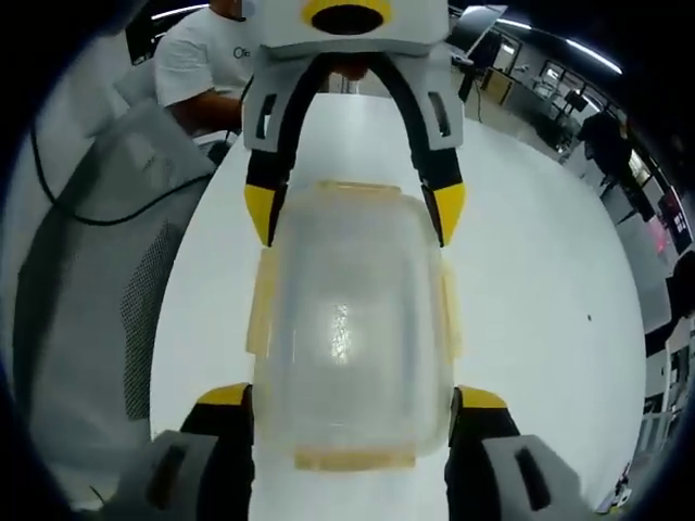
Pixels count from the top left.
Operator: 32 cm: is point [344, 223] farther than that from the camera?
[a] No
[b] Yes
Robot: [a] No
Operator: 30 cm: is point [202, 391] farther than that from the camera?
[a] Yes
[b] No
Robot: [b] No
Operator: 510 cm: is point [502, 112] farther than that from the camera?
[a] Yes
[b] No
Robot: [b] No
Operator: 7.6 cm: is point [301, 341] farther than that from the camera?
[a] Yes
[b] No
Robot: [a] Yes
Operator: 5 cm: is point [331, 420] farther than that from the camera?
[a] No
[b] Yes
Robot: [b] Yes
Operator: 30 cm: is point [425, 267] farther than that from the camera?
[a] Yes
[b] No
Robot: [b] No
